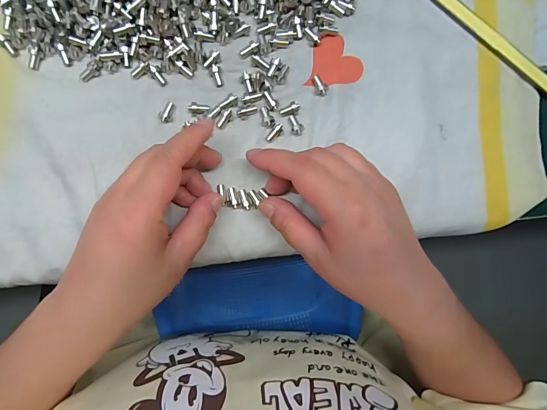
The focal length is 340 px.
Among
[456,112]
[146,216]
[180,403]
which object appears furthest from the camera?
[456,112]

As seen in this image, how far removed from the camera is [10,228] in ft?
0.814

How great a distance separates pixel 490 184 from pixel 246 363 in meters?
0.235

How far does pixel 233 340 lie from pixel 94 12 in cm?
26.5

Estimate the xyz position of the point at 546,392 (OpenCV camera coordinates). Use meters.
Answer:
(0.223, 0.153, 0.296)

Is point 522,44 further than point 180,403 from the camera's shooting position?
Yes

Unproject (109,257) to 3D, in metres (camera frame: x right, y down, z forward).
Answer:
(-0.090, 0.029, 0.188)

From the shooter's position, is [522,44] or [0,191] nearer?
[0,191]

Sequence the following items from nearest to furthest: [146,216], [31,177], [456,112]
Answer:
[146,216] < [31,177] < [456,112]

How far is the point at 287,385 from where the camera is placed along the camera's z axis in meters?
0.239

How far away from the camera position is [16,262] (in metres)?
0.249

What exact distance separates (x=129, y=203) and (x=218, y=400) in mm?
137

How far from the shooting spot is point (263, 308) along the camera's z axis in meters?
0.436

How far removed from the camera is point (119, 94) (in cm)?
25.4

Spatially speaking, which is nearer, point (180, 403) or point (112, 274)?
point (112, 274)

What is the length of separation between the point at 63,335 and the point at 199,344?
10.0cm

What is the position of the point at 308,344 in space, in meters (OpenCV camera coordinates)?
(0.028, 0.112, 0.284)

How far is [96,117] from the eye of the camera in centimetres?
25.1

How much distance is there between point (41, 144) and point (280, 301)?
0.311 meters

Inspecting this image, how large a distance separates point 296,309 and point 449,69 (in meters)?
0.316

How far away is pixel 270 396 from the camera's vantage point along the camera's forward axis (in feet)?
0.759

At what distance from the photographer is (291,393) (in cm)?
23.5

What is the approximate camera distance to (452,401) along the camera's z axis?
0.940 feet
